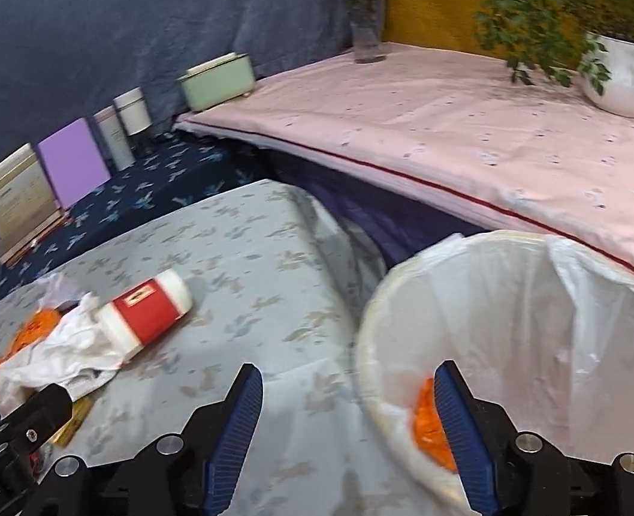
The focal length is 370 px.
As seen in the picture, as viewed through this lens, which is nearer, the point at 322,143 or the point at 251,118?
the point at 322,143

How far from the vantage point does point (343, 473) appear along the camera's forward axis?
0.19 metres

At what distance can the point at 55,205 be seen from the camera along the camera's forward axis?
78.6 centimetres

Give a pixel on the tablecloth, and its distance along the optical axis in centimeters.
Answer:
(250, 260), 38.3 centimeters

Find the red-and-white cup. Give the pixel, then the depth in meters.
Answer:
[145, 311], 0.300 meters

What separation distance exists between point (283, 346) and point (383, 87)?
631 millimetres

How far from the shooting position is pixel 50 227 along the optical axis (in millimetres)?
753

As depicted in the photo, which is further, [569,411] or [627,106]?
[627,106]

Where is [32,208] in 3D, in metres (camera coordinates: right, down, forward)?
(-0.800, -0.151, 0.808)

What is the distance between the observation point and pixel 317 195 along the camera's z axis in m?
0.84

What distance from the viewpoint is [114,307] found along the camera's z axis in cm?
29.7

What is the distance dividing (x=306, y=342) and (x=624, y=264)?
0.27 metres

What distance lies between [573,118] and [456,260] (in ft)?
1.21

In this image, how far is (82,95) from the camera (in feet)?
2.72

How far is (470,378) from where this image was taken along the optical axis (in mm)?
394

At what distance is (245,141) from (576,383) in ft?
2.13

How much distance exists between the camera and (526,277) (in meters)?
0.30

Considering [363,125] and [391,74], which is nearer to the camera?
[363,125]

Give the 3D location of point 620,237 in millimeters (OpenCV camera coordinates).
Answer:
(247, -21, 229)

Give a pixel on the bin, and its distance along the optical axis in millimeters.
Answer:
[525, 351], 348 millimeters
